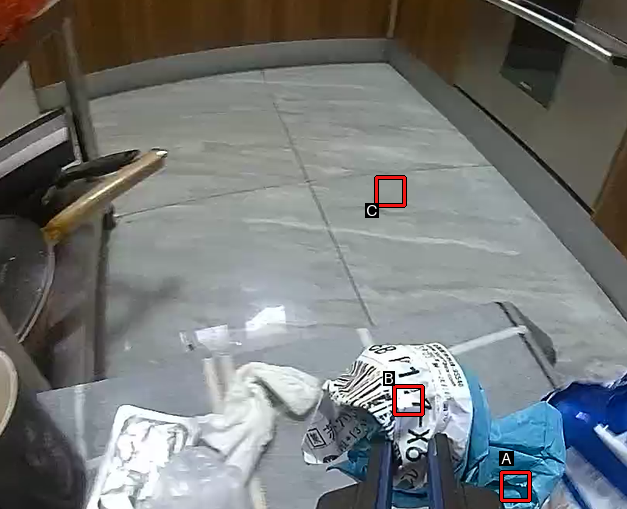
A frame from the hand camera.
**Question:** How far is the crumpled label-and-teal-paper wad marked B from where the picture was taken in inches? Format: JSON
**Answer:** {"value_in": 4.6}

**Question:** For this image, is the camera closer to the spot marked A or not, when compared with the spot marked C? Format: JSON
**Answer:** {"value": true}

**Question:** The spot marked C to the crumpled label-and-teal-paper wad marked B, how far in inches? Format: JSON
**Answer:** {"value_in": 35.1}

